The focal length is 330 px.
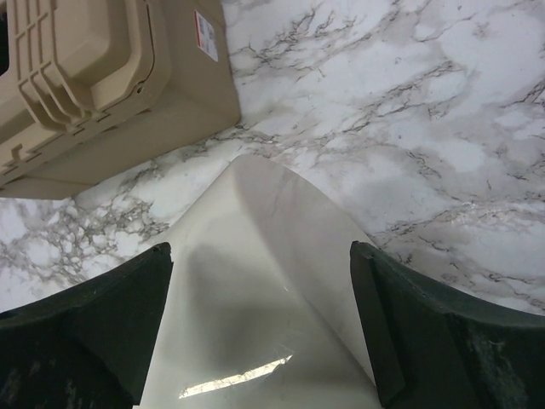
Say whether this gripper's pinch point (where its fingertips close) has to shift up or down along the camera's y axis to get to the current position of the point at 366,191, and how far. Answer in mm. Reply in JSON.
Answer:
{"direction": "up", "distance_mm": 36}

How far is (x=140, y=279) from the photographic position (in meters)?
0.113

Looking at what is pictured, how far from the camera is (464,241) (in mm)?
316

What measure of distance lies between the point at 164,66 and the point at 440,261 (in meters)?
0.315

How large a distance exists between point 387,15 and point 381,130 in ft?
0.430

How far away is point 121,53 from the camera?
0.877ft

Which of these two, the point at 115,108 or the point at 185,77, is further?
the point at 185,77

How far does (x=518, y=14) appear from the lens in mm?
311

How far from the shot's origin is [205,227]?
0.506 feet

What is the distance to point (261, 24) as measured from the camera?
0.446 m

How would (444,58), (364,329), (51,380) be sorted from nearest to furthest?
(51,380) → (364,329) → (444,58)

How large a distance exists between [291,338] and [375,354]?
0.030 metres

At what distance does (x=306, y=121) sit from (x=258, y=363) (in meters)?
0.325

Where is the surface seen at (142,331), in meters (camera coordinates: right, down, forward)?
(-0.046, 0.043, 0.115)

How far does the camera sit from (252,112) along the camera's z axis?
441 millimetres

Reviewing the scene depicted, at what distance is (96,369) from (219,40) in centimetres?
44.4

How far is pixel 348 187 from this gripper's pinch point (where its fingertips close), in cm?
24.4

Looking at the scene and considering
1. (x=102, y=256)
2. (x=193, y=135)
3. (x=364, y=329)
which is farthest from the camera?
(x=102, y=256)

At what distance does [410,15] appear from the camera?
1.170 feet

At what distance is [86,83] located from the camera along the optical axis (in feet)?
0.946

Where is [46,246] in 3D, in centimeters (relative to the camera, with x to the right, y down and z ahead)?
(-44.4, 7.7, 64.0)

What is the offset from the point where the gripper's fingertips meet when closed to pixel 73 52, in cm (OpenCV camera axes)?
(-15.6, -14.4, 11.6)

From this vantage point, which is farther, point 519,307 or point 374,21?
point 374,21

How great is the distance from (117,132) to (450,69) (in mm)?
368

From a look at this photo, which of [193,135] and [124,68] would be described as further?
[193,135]

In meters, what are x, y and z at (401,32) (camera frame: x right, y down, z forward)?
(0.137, -0.189, 0.359)

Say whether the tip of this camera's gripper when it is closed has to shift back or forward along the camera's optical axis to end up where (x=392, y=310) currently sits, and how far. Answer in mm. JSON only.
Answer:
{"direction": "back", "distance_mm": 50}
